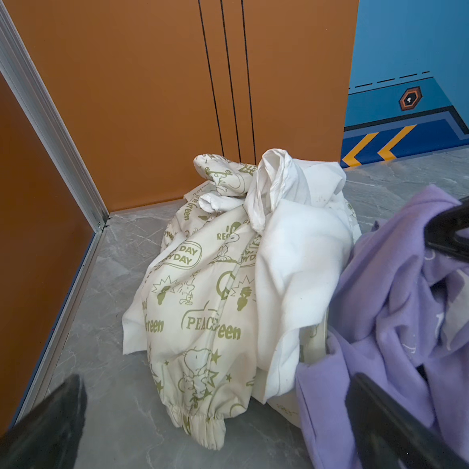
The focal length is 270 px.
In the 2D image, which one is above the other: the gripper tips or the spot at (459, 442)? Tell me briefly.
The gripper tips appear above the spot at (459, 442) in the 2D image.
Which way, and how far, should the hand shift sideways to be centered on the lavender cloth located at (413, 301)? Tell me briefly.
I'd say 11.6 centimetres to the right.
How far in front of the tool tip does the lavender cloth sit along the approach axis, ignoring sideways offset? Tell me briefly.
About 6.3 centimetres along the axis.
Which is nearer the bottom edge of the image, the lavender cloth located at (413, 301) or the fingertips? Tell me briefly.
The fingertips are nearer the bottom of the image than the lavender cloth located at (413, 301).
